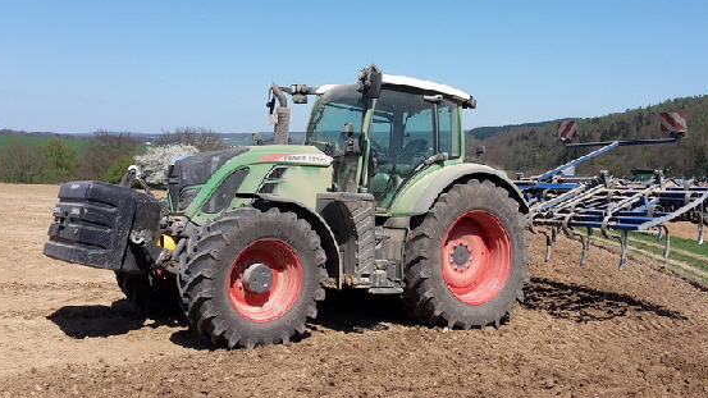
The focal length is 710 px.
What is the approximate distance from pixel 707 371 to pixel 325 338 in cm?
312

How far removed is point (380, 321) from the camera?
7010 mm

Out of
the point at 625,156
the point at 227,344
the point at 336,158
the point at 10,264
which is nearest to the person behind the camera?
the point at 227,344

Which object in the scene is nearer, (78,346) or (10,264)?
(78,346)

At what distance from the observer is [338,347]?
5.92 m

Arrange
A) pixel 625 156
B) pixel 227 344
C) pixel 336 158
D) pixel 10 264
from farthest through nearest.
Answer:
pixel 625 156 → pixel 10 264 → pixel 336 158 → pixel 227 344

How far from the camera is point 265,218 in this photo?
5628mm

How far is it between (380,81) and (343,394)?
2.82m

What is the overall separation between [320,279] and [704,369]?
316 centimetres

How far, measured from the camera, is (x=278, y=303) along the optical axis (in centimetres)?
592

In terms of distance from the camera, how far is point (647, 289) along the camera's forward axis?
9445 mm

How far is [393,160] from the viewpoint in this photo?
6.93 m

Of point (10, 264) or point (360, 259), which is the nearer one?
point (360, 259)

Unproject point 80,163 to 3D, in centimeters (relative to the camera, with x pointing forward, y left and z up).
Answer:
(4103, 1568, 206)

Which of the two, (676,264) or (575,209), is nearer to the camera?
(575,209)

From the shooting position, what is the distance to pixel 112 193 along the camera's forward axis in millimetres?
5570

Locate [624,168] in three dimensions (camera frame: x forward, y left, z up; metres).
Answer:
(49.03, -18.94, 2.15)

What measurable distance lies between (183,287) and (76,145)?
45314 mm

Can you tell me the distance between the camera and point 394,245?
21.6 ft

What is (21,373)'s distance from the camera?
5.14 meters

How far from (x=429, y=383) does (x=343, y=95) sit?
3.15 metres

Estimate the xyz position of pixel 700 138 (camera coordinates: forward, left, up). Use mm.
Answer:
(57083, -28429, 4931)

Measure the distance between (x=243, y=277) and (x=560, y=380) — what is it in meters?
2.56
